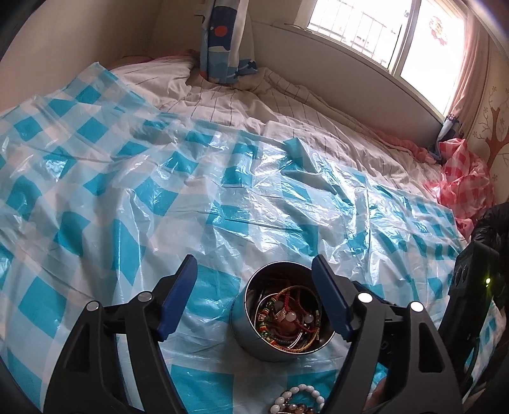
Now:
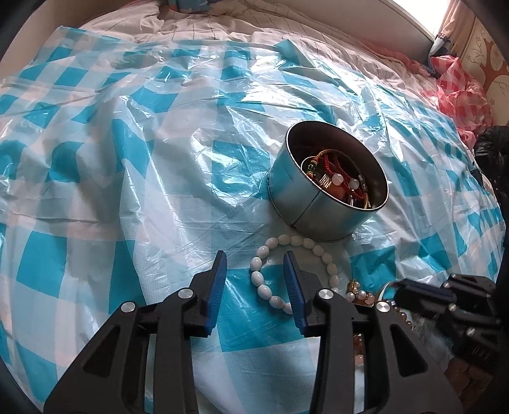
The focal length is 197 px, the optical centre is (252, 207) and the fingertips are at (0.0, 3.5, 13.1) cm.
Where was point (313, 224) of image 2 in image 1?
[257, 351]
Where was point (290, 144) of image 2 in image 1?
[254, 285]
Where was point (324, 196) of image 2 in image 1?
[263, 342]
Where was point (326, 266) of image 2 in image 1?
[264, 379]
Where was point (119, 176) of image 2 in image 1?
[114, 277]
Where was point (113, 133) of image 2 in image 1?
[113, 235]
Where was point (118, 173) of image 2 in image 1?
[113, 273]
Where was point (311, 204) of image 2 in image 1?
[255, 341]
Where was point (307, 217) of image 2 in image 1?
[252, 346]
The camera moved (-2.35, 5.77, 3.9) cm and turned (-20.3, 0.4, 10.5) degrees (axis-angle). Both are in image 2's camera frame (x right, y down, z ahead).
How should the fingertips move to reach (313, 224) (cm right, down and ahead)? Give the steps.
Match in image 1: (257, 351)
Lens distortion: too large to triangulate
Estimated depth ~ 14.1 cm
Right of the camera ~ 4.5 cm
Down from the camera ~ 1.3 cm
From the fingertips = (right, down, depth) - fingertips = (4.5, 1.3, 14.1) - (0.0, 3.5, 13.1) = (4.5, -2.2, 1.0) cm
If I closed now, would that point be between the fingertips? no
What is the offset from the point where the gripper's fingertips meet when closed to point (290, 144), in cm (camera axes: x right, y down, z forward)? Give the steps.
Match in image 1: (254, 285)
Lens distortion: too large to triangulate
Estimated depth ~ 15.1 cm
Right of the camera ~ 3.1 cm
Down from the camera ~ -5.1 cm
From the fingertips = (right, down, depth) - fingertips = (3.1, -5.1, 15.1) - (0.0, 3.5, 13.1) = (3.1, -8.6, 2.0) cm
If I closed now, would that point be between the fingertips? no
